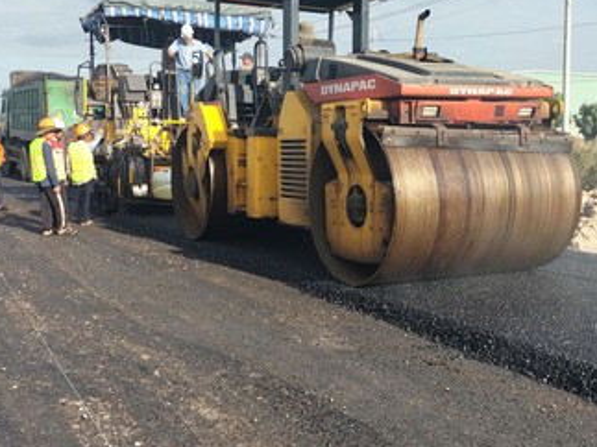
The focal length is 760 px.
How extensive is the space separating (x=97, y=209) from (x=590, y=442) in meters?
9.81

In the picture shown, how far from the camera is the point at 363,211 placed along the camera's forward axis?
18.1 ft

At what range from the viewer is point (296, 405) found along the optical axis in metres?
3.66

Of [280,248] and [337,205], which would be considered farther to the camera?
[280,248]

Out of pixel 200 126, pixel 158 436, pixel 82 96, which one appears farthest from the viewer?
pixel 82 96

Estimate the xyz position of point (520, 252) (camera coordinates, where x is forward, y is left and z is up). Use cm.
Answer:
(559, -163, -21)

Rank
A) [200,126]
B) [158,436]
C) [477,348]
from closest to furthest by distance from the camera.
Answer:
[158,436]
[477,348]
[200,126]

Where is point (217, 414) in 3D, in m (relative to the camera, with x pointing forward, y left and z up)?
(3.55, 0.38, -0.88)

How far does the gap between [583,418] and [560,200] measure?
243 centimetres

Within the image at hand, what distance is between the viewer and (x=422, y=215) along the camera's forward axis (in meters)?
5.03

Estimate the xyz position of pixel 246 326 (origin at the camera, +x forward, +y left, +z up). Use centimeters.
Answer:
(506, 34, -68)

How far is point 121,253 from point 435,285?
145 inches

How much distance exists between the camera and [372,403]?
3665 mm

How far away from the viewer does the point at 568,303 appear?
16.4 feet

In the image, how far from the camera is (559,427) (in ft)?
11.1

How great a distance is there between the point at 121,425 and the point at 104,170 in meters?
8.71

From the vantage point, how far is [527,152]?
5.55 metres

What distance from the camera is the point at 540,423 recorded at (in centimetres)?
343

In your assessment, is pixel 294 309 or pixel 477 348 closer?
pixel 477 348

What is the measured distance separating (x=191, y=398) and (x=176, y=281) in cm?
277

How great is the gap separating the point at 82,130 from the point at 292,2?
4.14m

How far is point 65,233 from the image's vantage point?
9285mm

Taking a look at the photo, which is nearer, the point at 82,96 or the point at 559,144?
the point at 559,144
